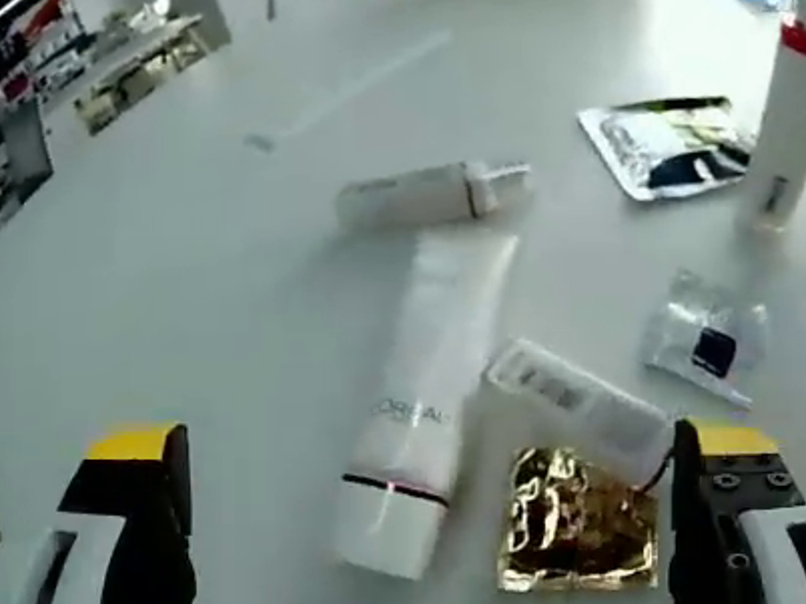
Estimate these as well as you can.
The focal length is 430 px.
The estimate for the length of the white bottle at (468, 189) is 4.7 inches.
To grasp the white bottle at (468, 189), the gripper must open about 1.2 inches.
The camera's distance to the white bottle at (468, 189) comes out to 9.8 inches.
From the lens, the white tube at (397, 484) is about 5.4 inches away.
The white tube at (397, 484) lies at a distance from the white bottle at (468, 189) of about 6.6 inches.
